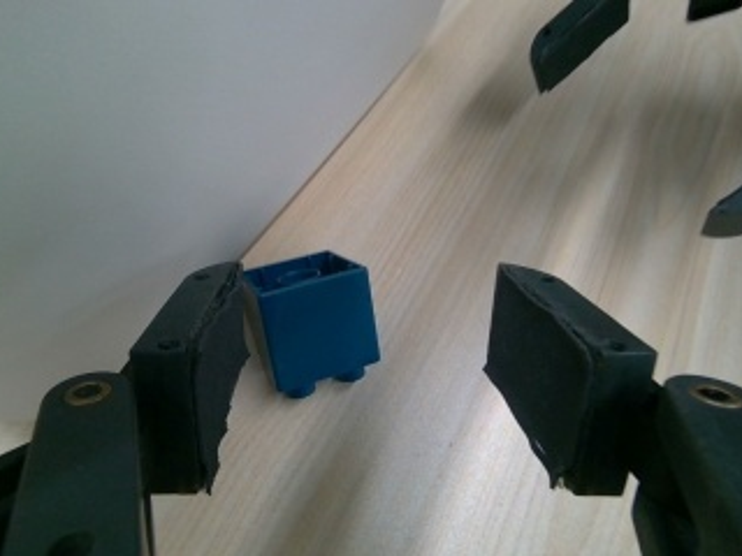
Operator: Planning a pinch grasp: is the small blue brick narrower than the 2 centimeters finger gap? Reply YES or NO.
Robot: NO
